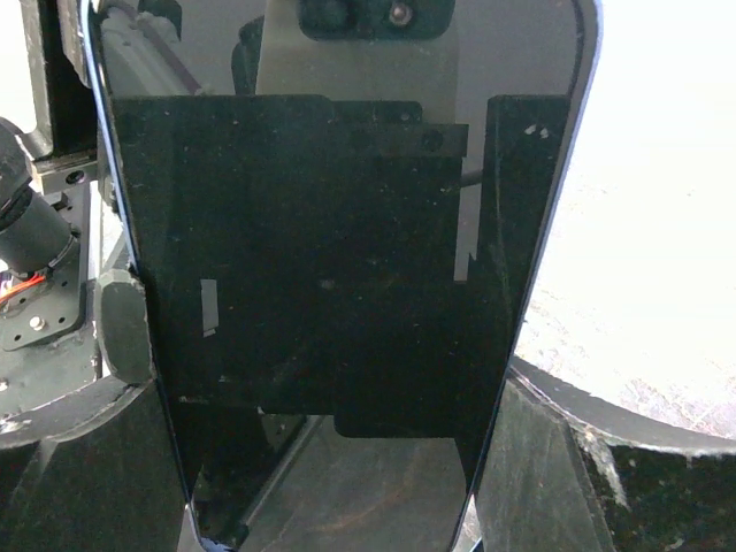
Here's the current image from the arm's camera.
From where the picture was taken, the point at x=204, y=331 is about 96 mm away.
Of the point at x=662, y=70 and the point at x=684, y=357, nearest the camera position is the point at x=684, y=357.
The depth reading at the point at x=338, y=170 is 83 mm.
